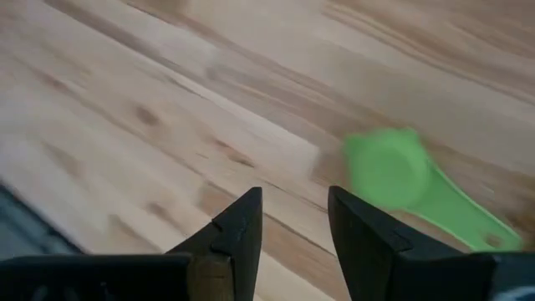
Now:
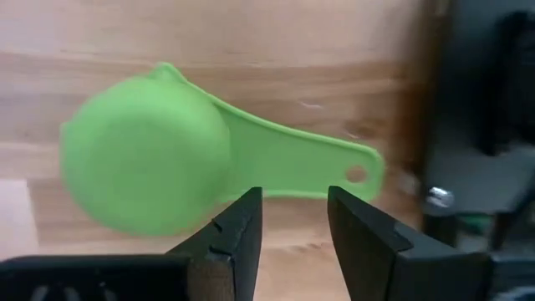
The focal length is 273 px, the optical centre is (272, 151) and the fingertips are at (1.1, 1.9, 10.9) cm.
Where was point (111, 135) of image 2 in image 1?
[379, 153]
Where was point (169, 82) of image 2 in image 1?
[412, 140]
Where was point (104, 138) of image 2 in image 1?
[375, 153]
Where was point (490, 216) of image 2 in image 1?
out of view
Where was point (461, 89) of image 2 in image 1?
out of view
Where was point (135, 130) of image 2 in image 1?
[390, 156]
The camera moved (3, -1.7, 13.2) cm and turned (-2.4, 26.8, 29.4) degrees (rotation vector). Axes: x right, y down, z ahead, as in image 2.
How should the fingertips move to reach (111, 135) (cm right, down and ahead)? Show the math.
Same point in image 1: (379, 153)
Lens distortion: small
With the camera's turn undone = (379, 153) rotated by (2.4, -26.8, -29.4) degrees = (237, 124)
Shift in x = 237 - 111 = 126 px
Pixels from centre = 237 - 272 = -35 px
Depth = (focal length * move right - pixels from centre * move ahead) / shift = (273 * 3 - (-35) * 13.2) / 126 = (819 - (-462)) / 126 = 1281 / 126 = 10.2 cm
Right of the camera = (x - centre x) * depth / focal length = (111 - 272) * 10.2 / 273 = -6.0 cm
Down from the camera = (y - centre y) * depth / focal length = (135 - 151) * 10.2 / 273 = -0.6 cm
Offset = (right, down, depth) - fingertips = (-6.0, -0.6, 10.2) - (1.1, 1.9, 10.9) = (-7.1, -2.5, -0.7) cm
Would the fingertips close on that exact spot? no
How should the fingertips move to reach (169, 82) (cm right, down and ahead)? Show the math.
Same point in image 1: (412, 140)
Lens distortion: small
With the camera's turn undone = (412, 140) rotated by (2.4, -26.8, -29.4) degrees = (256, 100)
Shift in x = 256 - 169 = 87 px
Pixels from centre = 256 - 272 = -16 px
Depth = (focal length * move right - pixels from centre * move ahead) / shift = (273 * 3 - (-16) * 13.2) / 87 = (819 - (-211.2)) / 87 = 1030.2 / 87 = 11.8 cm
Right of the camera = (x - centre x) * depth / focal length = (169 - 272) * 11.8 / 273 = -4.5 cm
Down from the camera = (y - centre y) * depth / focal length = (82 - 151) * 11.8 / 273 = -3.0 cm
Offset = (right, down, depth) - fingertips = (-4.5, -3.0, 11.8) - (1.1, 1.9, 10.9) = (-5.6, -4.9, 0.9) cm
Would the fingertips close on that exact spot? no
